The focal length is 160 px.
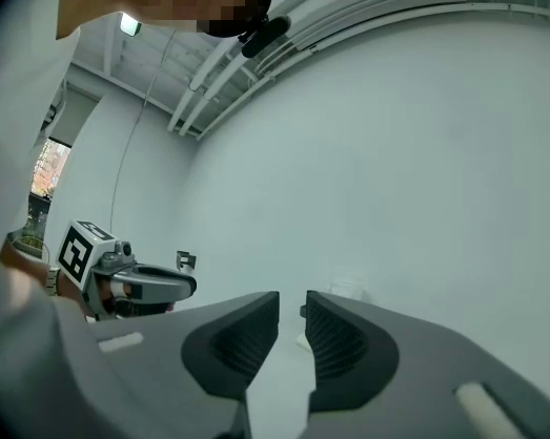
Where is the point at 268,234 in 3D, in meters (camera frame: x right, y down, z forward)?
(-0.026, 0.062, 0.642)

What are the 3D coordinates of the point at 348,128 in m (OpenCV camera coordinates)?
(0.267, -0.342, 0.504)

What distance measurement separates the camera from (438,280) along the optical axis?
0.767 feet

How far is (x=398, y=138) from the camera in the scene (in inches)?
14.51

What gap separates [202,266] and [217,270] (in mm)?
222

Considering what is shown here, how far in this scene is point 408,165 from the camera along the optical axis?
33.6 centimetres

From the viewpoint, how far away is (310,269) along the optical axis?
0.47 m

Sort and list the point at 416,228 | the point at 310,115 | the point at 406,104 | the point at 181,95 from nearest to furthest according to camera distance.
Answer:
the point at 416,228
the point at 406,104
the point at 310,115
the point at 181,95

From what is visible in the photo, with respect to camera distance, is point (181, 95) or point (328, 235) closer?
point (328, 235)

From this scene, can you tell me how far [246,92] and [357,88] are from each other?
1.08 m

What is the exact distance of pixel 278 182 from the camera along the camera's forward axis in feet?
2.26

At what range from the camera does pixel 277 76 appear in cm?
111.5

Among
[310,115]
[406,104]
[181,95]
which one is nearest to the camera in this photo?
[406,104]

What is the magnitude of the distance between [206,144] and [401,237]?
2217 millimetres

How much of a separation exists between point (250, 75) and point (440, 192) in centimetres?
152.5

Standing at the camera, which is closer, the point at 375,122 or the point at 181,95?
the point at 375,122

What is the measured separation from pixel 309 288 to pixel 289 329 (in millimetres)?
163

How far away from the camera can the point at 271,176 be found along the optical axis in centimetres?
73.2

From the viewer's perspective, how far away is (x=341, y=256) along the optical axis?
0.42 m

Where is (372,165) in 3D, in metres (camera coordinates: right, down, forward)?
(0.292, -0.166, 0.411)

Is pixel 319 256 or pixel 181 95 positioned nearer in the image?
pixel 319 256

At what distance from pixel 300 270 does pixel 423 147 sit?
532 millimetres

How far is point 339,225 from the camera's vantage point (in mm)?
445
